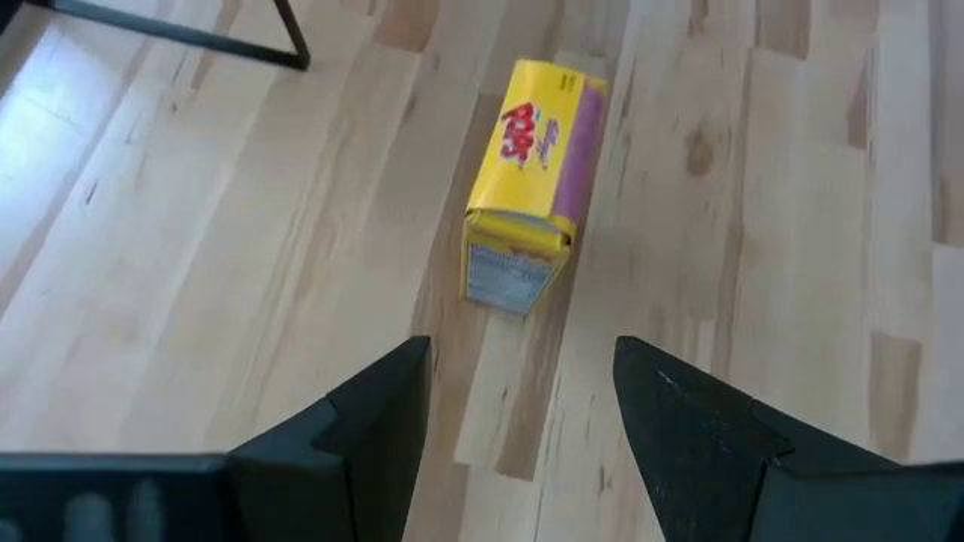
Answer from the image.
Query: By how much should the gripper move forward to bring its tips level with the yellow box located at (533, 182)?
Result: Roughly 0.074 meters.
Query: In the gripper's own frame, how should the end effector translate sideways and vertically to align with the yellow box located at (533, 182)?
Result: Right 0.006 meters; up 0.028 meters.
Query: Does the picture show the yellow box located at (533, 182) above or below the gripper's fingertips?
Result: Above.
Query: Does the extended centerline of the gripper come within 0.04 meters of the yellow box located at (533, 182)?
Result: Yes.
